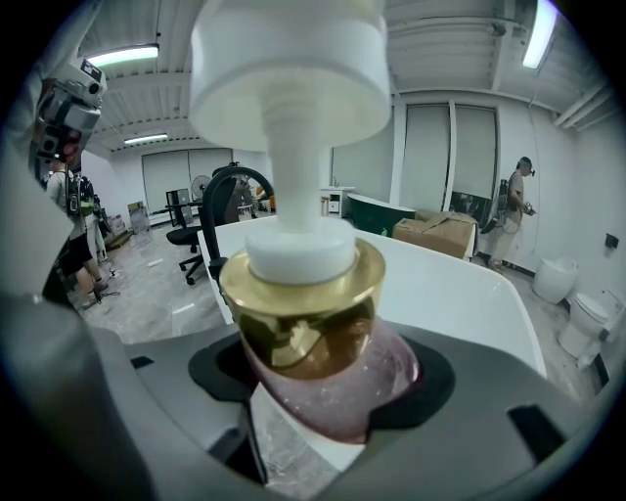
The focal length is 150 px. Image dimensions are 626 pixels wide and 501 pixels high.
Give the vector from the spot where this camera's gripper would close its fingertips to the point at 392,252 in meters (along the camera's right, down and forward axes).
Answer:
(0.311, -0.038, 0.438)

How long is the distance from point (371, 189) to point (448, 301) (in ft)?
10.274

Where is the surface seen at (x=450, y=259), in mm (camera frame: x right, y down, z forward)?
(551, 44, 480)

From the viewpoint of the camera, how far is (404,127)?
2.012 metres

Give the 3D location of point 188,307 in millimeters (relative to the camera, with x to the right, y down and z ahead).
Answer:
(-1031, 476, 936)

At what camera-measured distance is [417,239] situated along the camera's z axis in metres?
1.284

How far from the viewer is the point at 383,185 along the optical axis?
273.3 cm

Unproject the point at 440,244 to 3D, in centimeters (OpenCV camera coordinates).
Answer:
(114.8, -4.6, 112.1)

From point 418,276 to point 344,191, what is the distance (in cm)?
283.6

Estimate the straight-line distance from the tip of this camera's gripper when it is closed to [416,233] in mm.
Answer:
1547

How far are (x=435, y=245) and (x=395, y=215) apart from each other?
3.642ft

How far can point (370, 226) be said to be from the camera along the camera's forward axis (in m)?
2.467

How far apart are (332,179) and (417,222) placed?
249.3 cm

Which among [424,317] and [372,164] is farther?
[372,164]

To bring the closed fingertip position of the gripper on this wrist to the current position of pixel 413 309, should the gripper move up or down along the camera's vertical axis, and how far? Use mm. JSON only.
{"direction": "down", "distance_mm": 82}

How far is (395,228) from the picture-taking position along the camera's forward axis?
4.681 ft

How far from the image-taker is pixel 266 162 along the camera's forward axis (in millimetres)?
5055

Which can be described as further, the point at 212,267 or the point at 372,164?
the point at 372,164

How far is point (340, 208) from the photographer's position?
3027mm

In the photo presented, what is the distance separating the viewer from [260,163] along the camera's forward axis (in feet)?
17.076

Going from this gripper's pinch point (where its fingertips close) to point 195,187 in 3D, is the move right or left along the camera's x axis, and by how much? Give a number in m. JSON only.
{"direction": "left", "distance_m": 3.375}

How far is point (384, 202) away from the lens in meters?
2.826

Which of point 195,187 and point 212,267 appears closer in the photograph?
point 212,267

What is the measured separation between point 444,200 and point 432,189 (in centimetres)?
28.2

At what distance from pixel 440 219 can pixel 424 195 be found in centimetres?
152.9

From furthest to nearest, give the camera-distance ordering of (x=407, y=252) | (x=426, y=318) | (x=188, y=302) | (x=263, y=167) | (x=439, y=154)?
1. (x=263, y=167)
2. (x=439, y=154)
3. (x=188, y=302)
4. (x=407, y=252)
5. (x=426, y=318)

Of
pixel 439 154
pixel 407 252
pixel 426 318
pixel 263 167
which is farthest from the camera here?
pixel 263 167
